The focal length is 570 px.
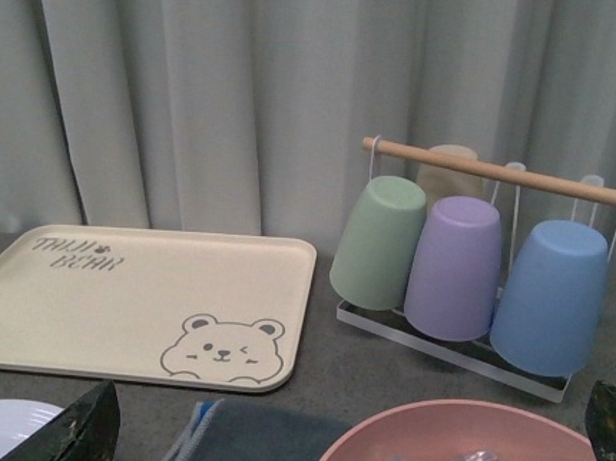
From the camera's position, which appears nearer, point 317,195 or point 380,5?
point 380,5

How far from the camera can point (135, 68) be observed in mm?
665

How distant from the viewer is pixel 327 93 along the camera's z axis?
24.62 inches

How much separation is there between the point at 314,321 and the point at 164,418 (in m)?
0.190

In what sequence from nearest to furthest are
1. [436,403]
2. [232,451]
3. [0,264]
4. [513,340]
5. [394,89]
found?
1. [436,403]
2. [232,451]
3. [513,340]
4. [394,89]
5. [0,264]

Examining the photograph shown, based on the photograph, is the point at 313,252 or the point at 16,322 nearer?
the point at 16,322

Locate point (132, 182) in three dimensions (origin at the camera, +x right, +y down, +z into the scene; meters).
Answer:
(-0.222, -0.060, 0.721)

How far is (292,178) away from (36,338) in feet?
1.099

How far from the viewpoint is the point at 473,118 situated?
0.631m

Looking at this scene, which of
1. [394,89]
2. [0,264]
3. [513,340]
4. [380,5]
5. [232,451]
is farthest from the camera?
[0,264]

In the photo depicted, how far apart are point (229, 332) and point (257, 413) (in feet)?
0.439

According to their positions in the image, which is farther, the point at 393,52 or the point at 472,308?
the point at 393,52

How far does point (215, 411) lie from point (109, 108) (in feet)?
1.275

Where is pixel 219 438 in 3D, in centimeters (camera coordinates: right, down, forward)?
(-6.8, 16.0, 42.6)

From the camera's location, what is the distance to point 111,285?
0.646 metres

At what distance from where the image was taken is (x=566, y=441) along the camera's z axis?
329mm

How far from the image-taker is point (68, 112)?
25.80 inches

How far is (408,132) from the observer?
67.2 cm

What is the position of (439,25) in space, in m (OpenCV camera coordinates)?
(0.138, -0.217, 0.620)

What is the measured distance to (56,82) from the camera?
0.641m

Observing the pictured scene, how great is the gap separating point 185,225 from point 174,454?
36.0cm

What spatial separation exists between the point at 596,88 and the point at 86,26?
53.5 centimetres

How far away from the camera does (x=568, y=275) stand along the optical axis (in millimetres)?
409
